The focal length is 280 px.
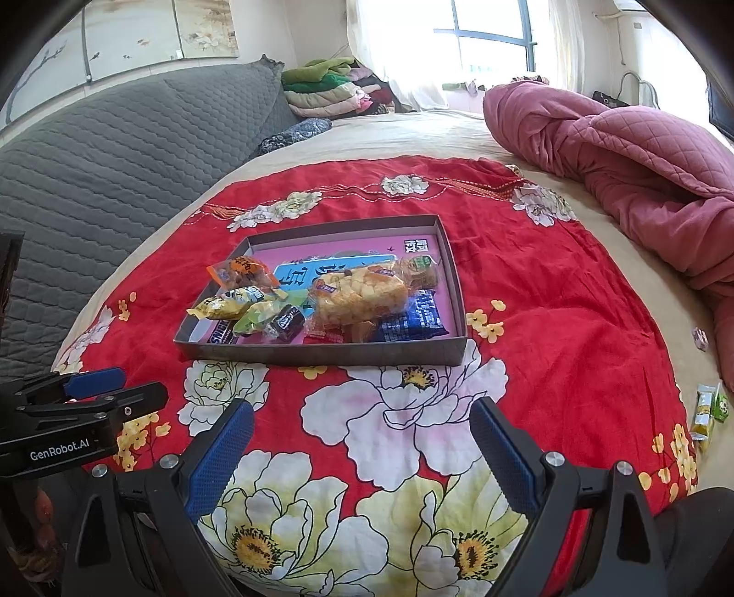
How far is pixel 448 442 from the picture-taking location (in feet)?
0.590

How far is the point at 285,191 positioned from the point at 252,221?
134 millimetres

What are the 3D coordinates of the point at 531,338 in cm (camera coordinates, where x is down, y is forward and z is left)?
(1.5, 22.8, -15.4)

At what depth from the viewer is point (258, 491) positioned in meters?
0.169

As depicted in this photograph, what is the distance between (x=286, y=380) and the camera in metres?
0.241

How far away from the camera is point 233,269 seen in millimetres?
317

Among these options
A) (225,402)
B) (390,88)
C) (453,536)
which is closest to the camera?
(453,536)

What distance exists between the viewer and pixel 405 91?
1.850 metres

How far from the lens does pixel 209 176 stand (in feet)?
2.834

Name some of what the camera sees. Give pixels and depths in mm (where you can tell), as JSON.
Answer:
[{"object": "crumpled pink quilt", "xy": [642, 152]}, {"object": "shallow grey cardboard tray", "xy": [321, 355], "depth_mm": 237}, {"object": "small wrapped sweet", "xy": [700, 339]}, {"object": "blue packet", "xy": [408, 324], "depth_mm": 233}, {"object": "clear-wrapped pastry", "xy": [360, 297]}, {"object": "loose yellow-green packet", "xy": [707, 411]}]

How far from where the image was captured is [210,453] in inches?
2.88

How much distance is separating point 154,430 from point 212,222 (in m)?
0.495

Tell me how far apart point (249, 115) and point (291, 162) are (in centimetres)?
66.9

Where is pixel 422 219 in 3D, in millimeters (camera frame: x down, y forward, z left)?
(-142, 368, -81)

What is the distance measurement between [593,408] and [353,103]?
1.963m

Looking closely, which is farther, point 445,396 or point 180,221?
point 180,221

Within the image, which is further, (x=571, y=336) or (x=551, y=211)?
(x=551, y=211)

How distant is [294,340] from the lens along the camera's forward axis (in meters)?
0.274
